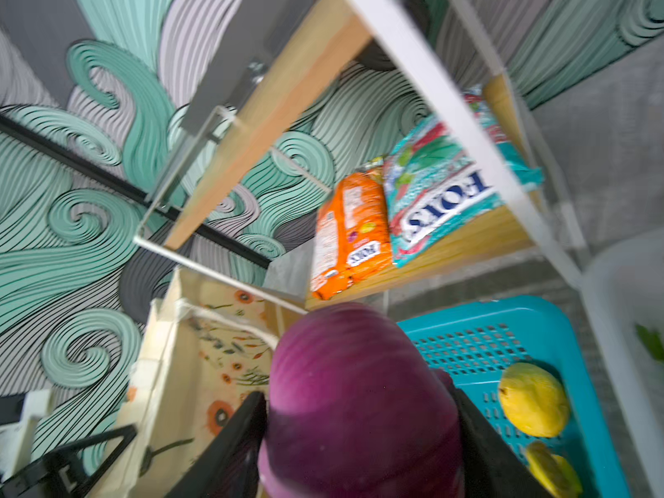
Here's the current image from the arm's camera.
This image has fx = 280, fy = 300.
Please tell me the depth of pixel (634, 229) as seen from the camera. about 10.4 inches
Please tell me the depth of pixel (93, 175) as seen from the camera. about 31.2 inches
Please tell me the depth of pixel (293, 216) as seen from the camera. about 32.5 inches
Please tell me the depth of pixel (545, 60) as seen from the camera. about 15.7 inches
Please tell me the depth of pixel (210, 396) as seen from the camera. about 11.0 inches
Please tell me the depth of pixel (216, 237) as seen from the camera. about 37.5 inches
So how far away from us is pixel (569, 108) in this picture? about 14.8 inches
